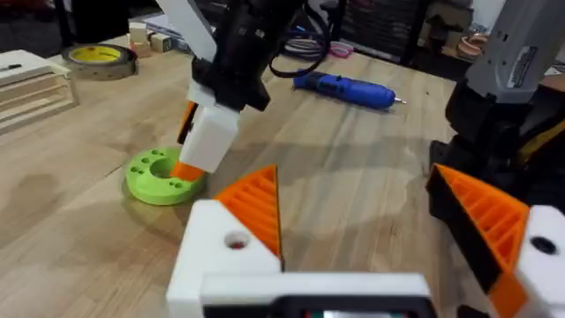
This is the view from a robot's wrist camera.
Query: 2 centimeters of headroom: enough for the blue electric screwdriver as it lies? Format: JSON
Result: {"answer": false}
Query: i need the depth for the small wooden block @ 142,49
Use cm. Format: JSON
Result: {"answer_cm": 65.0}
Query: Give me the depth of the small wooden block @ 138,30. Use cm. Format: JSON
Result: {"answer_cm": 62.7}
